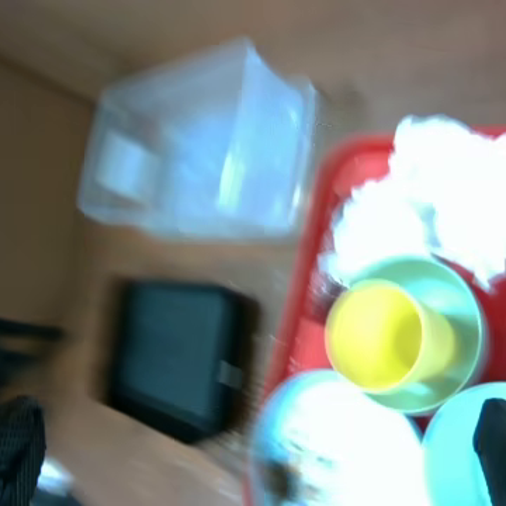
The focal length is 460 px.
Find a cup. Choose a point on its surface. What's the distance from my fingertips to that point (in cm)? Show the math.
Where the fingertips would meet: pixel (259, 419), depth ≈ 9.5 cm
Cup: pixel (391, 336), depth ≈ 33.3 cm
Forward = object depth - fingertip depth = 33.3 - 9.5 = 23.8 cm
Right of the fingertips ≈ 9.6 cm
Down from the fingertips ≈ 2.7 cm
Total distance = sqrt(forward^2 + right^2 + down^2) = sqrt(23.8^2 + 9.6^2 + 2.7^2) = 25.8 cm
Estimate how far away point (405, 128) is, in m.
0.405
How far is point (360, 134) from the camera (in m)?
0.467
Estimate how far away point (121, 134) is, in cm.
68.2
